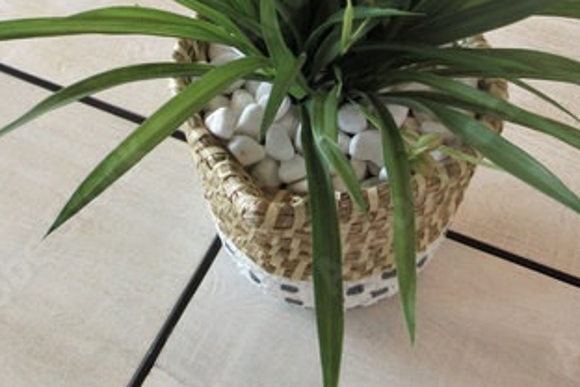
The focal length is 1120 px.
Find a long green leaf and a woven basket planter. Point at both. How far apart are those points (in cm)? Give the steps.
Long green leaf: at (326, 265), depth ≈ 67.8 cm
Woven basket planter: at (289, 214), depth ≈ 73.5 cm
Difference across the image ≈ 3.3 cm
Depth difference = 73.5 - 67.8 = 5.7 cm
Distance = √(difference across the image² + depth difference²) = √(3.3² + 5.7²) = 6.6 cm
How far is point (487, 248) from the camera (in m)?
0.915
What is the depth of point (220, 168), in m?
0.744
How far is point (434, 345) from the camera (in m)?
0.860
